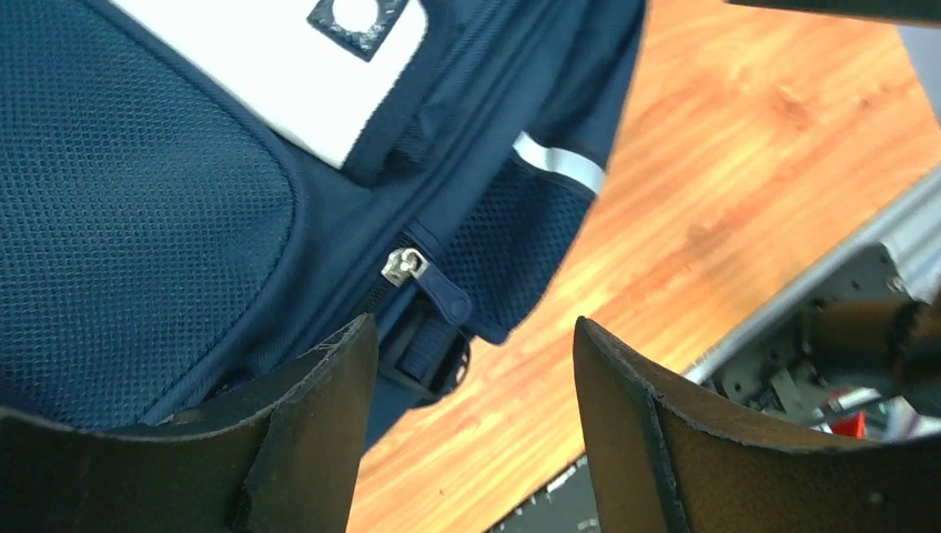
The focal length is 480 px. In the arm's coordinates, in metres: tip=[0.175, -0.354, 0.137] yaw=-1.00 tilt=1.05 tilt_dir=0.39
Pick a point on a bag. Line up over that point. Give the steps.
Bag: pixel (292, 166)
Spot straight below the gripper: (445, 328)
Offset right in the picture ≈ -0.056 m
Offset up in the picture ≈ 0.048 m
Picture right, in the arm's axes = (cos(yaw), sin(yaw)) = (cos(-1.00), sin(-1.00)) = (0.540, -0.841)
Picture up, in the arm's axes = (-sin(yaw), cos(yaw)) = (0.841, 0.540)
Move = offset right · picture right + offset up · picture up = -0.056 · (0.540, -0.841) + 0.048 · (0.841, 0.540) = (0.010, 0.073) m
Goal = tip + move = (0.175, -0.354) + (0.010, 0.073) = (0.185, -0.281) m
Distance to move = √(0.010² + 0.073²) = 0.074 m
Already lined up (within 0.02 m)? 0.074 ≥ 0.02, so no
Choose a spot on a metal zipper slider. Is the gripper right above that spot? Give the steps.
Metal zipper slider: pixel (406, 263)
Spot straight below the gripper: (445, 328)
Offset right in the picture ≈ -0.019 m
Offset up in the picture ≈ 0.023 m
Picture right, in the arm's axes = (cos(yaw), sin(yaw)) = (cos(-1.00), sin(-1.00)) = (0.540, -0.841)
Picture up, in the arm's axes = (-sin(yaw), cos(yaw)) = (0.841, 0.540)
Move = offset right · picture right + offset up · picture up = -0.019 · (0.540, -0.841) + 0.023 · (0.841, 0.540) = (0.009, 0.028) m
Goal = tip + move = (0.175, -0.354) + (0.009, 0.028) = (0.184, -0.326) m
Distance to move = √(0.009² + 0.028²) = 0.029 m
Lined up (within 0.02 m)? 0.029 ≥ 0.02, so no
